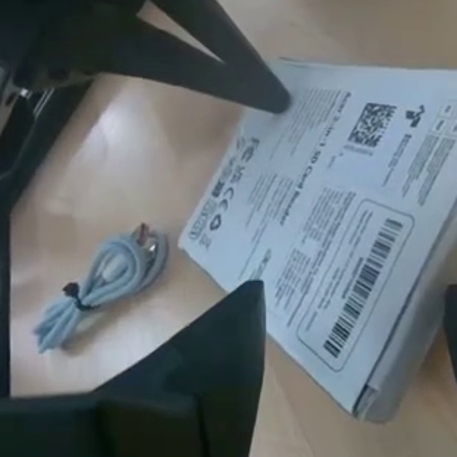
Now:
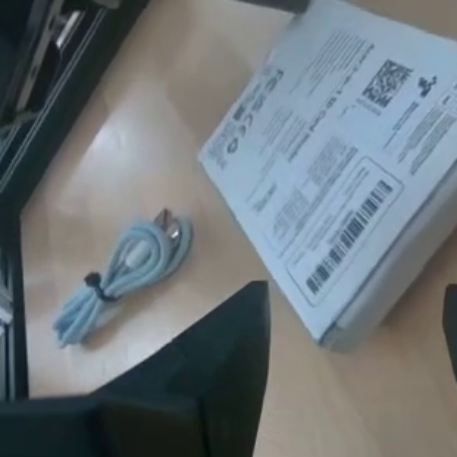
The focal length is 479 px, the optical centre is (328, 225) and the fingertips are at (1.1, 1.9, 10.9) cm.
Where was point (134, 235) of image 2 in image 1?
[111, 249]
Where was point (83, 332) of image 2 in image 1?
[62, 338]
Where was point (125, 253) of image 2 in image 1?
[103, 265]
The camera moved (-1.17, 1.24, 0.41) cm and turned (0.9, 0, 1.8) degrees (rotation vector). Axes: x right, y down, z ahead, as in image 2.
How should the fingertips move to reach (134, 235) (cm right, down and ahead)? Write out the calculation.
Same point in image 1: (111, 249)
Lens distortion: small
With the camera's turn undone = (111, 249) rotated by (-0.9, 0, -1.8) degrees = (112, 263)
Shift in y = 263 - 235 = 28 px
Pixels from centre = 263 - 225 = 38 px
Depth = (focal length * move down - pixels from centre * move ahead) / shift = (479 * 1.24 - 38 * 0.41) / 28 = (593.96 - 15.58) / 28 = 578.38 / 28 = 20.7 cm
Right of the camera = (x - centre x) * depth / focal length = (134 - 328) * 20.7 / 479 = -8.4 cm
Down from the camera = (y - centre y) * depth / focal length = (235 - 225) * 20.7 / 479 = 0.4 cm
Offset = (right, down, depth) - fingertips = (-8.4, 0.4, 20.7) - (1.1, 1.9, 10.9) = (-9.5, -1.5, 9.8) cm
Would the fingertips close on that exact spot? no
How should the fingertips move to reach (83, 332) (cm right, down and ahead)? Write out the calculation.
Same point in image 1: (62, 338)
Lens distortion: small
With the camera's turn undone = (62, 338) rotated by (-0.9, 0, -1.8) degrees = (65, 354)
Shift in y = 354 - 332 = 22 px
Pixels from centre = 354 - 225 = 129 px
Depth = (focal length * move down - pixels from centre * move ahead) / shift = (479 * 1.24 - 129 * 0.41) / 22 = (593.96 - 52.89) / 22 = 541.07 / 22 = 24.6 cm
Right of the camera = (x - centre x) * depth / focal length = (83 - 328) * 24.6 / 479 = -12.6 cm
Down from the camera = (y - centre y) * depth / focal length = (332 - 225) * 24.6 / 479 = 5.5 cm
Offset = (right, down, depth) - fingertips = (-12.6, 5.5, 24.6) - (1.1, 1.9, 10.9) = (-13.7, 3.6, 13.7) cm
Would the fingertips close on that exact spot? no
